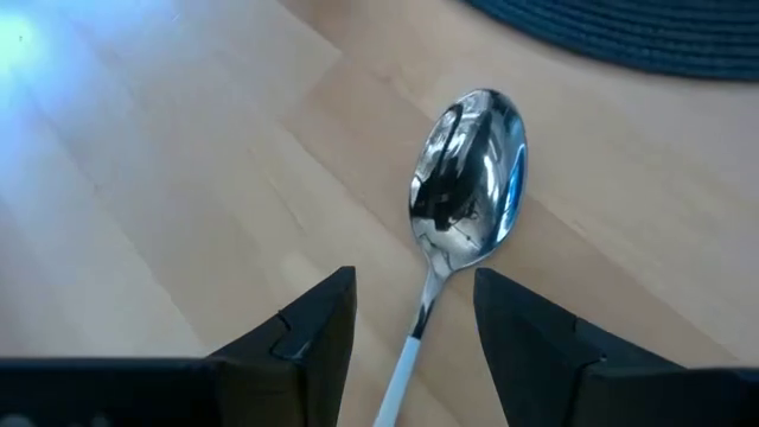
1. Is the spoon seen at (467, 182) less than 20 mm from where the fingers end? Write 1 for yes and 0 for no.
0
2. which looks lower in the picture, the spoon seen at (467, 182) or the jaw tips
the jaw tips
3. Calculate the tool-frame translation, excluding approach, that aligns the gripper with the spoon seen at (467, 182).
19 mm right and 21 mm up
